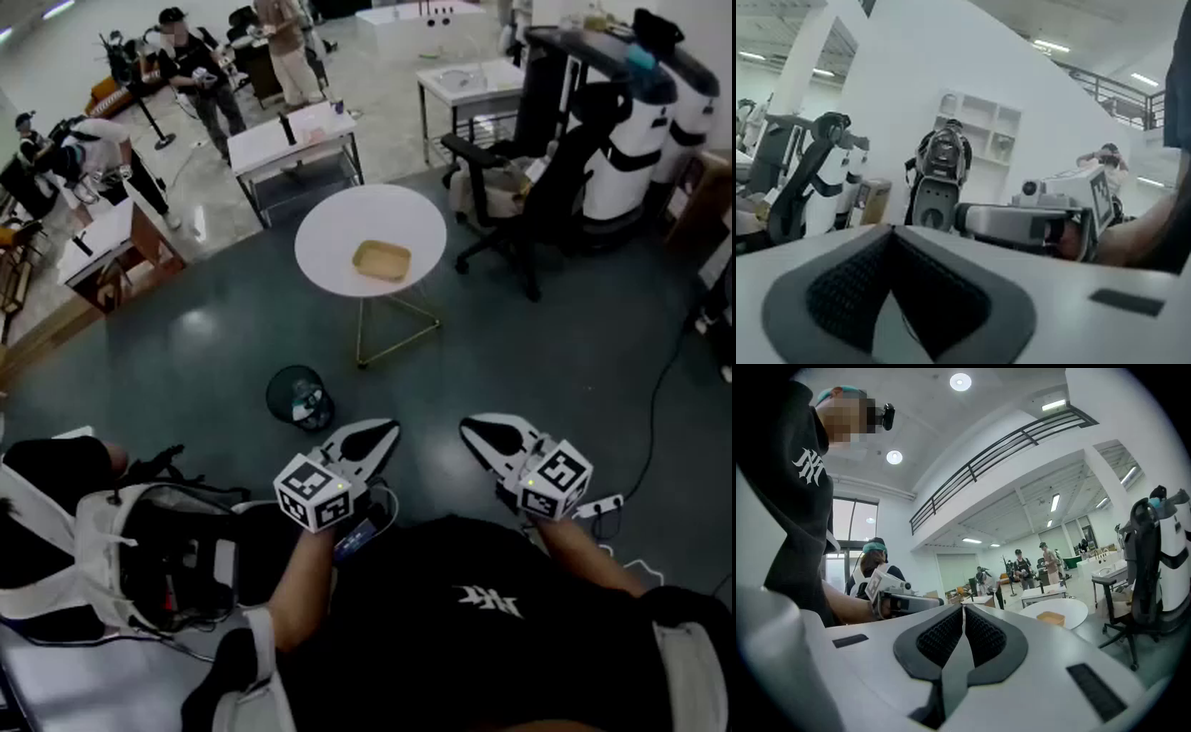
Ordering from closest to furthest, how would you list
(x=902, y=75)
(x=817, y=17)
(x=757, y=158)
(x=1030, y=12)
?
(x=757, y=158), (x=817, y=17), (x=902, y=75), (x=1030, y=12)

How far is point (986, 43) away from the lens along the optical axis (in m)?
2.721

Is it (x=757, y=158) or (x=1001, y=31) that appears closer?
(x=757, y=158)

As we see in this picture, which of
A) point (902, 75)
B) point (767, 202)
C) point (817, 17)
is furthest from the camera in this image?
point (902, 75)

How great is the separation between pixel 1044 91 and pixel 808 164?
114.66 inches

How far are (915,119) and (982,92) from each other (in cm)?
91.8

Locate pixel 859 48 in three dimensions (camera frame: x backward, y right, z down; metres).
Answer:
(-2.577, -1.433, -1.901)

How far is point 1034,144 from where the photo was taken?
286.1cm

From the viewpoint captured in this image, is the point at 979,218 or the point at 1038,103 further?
the point at 1038,103

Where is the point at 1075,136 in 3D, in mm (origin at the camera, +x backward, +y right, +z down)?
(-3002, 1508, -536)

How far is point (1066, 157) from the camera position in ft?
9.717

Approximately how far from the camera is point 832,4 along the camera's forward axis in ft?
5.482

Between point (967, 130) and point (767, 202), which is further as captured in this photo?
point (967, 130)

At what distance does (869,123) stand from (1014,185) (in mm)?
1965

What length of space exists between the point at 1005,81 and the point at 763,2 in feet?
12.990

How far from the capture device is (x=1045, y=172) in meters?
2.896

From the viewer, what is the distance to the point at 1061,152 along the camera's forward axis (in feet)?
9.665

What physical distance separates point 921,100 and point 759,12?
3.194 metres

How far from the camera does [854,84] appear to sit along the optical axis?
260.4 centimetres

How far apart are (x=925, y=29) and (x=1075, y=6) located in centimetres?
466.5

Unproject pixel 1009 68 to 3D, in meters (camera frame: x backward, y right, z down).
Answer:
(-2.787, 0.678, -1.452)

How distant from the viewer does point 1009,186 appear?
9.218 ft

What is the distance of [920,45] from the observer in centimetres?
261.8
